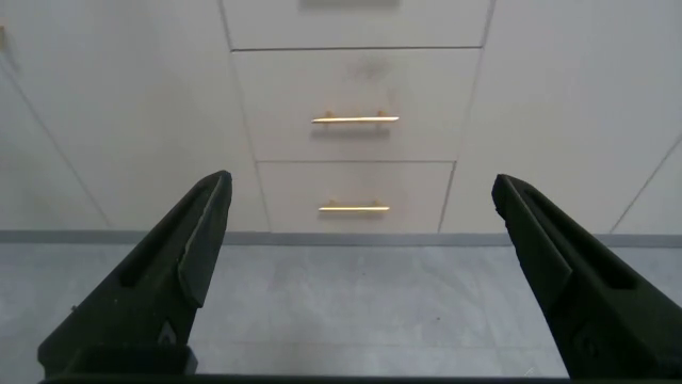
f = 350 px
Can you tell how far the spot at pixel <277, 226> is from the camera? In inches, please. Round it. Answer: About 32 inches.
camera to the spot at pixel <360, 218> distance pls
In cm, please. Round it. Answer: About 78 centimetres.
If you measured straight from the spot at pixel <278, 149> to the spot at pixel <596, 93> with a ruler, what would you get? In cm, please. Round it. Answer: About 56 centimetres.
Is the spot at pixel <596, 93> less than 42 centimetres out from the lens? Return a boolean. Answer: False
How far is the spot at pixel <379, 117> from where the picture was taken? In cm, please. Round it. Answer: About 60 centimetres.
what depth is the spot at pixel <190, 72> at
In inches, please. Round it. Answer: About 22 inches.
